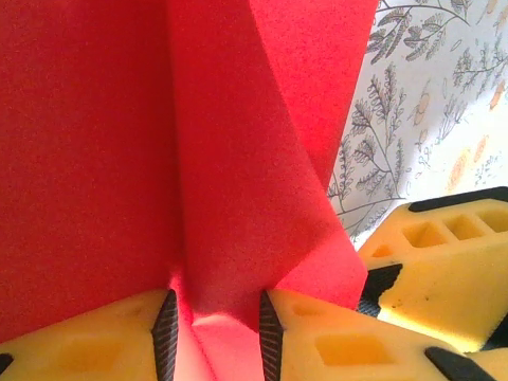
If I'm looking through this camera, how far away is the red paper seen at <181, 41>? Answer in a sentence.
I'd estimate 0.071 meters.

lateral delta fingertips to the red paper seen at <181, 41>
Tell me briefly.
Best guess: 0.007 meters to the left.

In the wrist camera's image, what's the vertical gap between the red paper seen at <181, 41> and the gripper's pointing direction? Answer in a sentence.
You need 0.059 meters up.

